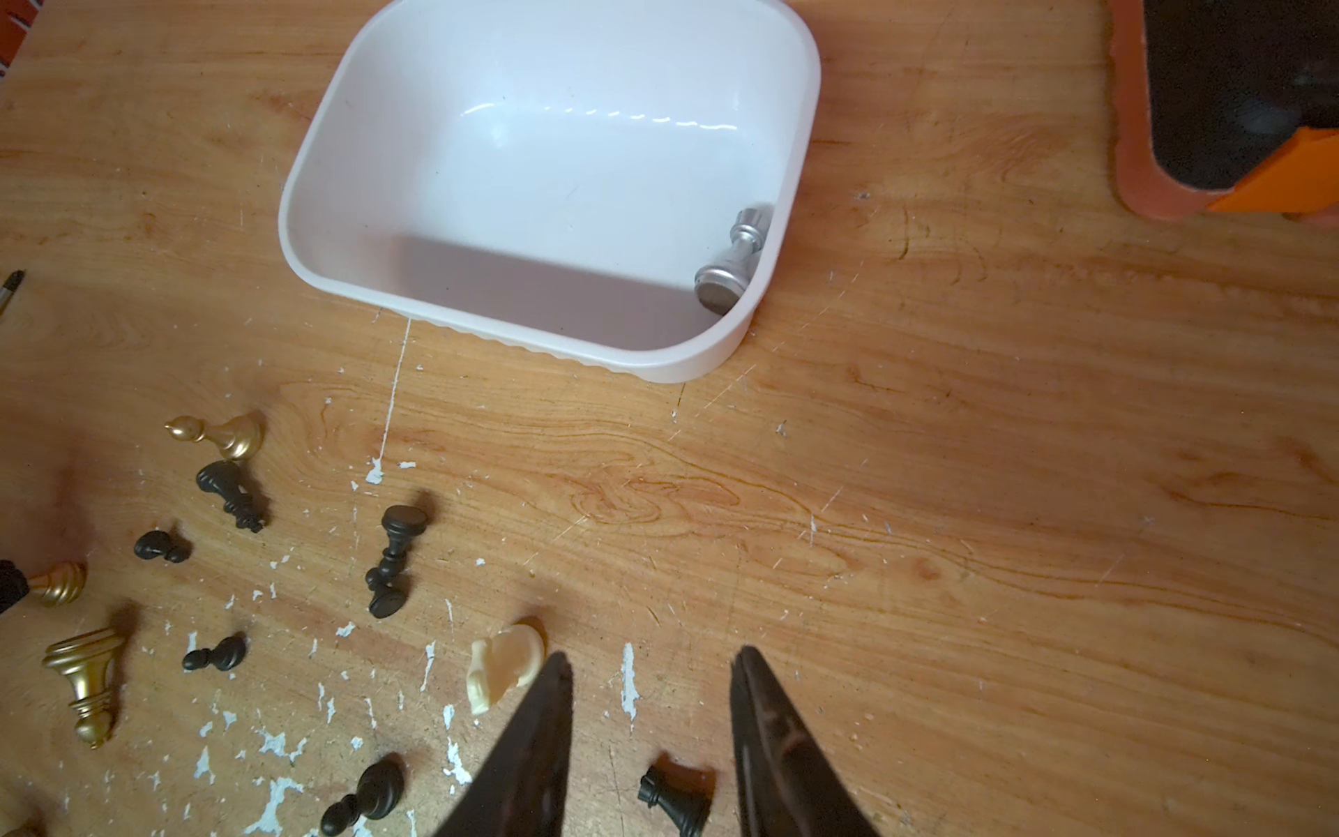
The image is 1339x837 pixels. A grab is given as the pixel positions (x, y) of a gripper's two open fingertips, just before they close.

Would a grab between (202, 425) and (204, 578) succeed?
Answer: No

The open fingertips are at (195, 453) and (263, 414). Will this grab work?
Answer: Yes

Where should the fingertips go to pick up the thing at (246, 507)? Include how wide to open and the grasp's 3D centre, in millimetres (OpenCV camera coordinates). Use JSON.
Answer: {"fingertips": [[188, 510], [261, 410]], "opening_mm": 67, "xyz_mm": [-254, 29, 278]}

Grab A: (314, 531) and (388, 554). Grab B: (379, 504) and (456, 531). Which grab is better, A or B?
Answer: B

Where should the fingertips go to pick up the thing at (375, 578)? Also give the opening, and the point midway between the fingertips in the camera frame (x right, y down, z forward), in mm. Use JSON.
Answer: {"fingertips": [[361, 642], [440, 483]], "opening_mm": 83, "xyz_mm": [-132, 75, 245]}

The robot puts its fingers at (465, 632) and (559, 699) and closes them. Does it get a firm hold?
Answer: Yes

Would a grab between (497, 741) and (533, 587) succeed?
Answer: Yes

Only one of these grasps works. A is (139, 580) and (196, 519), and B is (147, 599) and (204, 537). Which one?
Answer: A

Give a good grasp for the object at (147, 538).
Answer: [[163, 580], [178, 511]]

